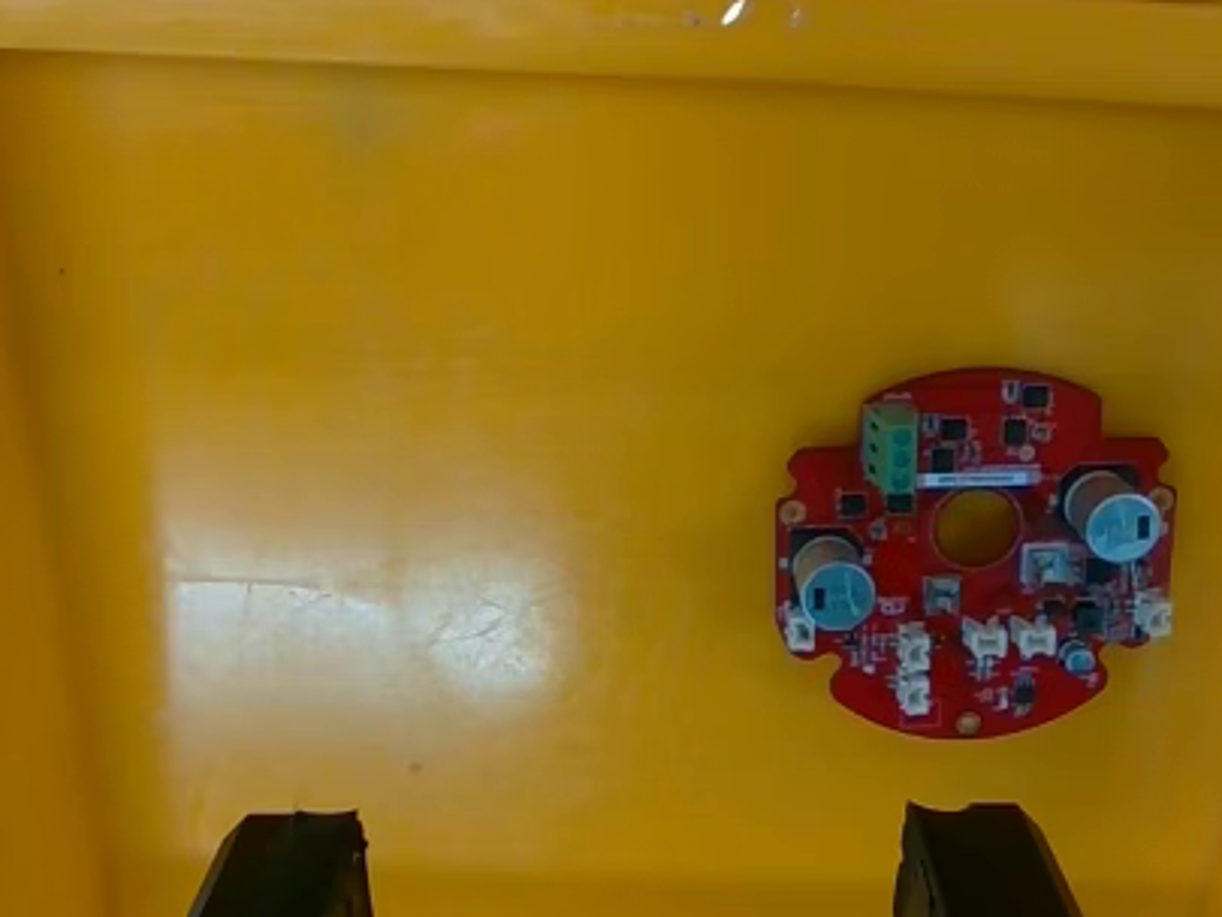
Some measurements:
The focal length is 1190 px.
If tape were laid horizontally from the left edge of the picture, which would it reach using less tape, the capacitor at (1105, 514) or the green terminal block at (888, 441)?
[a] the green terminal block
[b] the capacitor
a
If your backpack had only a little room left, which would be easier to squeeze in: the round red circuit board at (964, 553) or the capacitor?
[a] the round red circuit board
[b] the capacitor
b
If the image were rotated a full 360 degrees, which side would the green terminal block at (888, 441) be on, right or left?
[a] left
[b] right
b
Right or left: which direction should I push the capacitor to widen its gap from the photo's centre line?
[a] right
[b] left
a
If held right in front of the wrist camera, which would block more of the view, the round red circuit board at (964, 553) or the capacitor?
[a] the round red circuit board
[b] the capacitor
a
